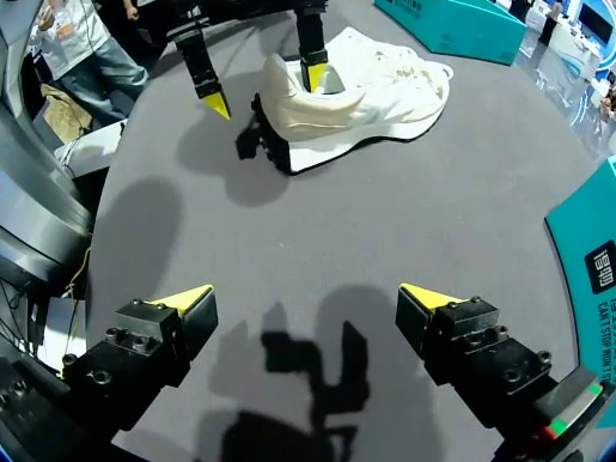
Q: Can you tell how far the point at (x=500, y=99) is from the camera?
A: Somewhere near 0.340 metres.
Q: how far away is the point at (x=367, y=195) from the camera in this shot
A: 0.264 metres, roughly.
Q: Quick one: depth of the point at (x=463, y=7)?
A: Somewhere near 0.285 metres.
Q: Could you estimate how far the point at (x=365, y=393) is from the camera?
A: Estimated at 0.187 metres.
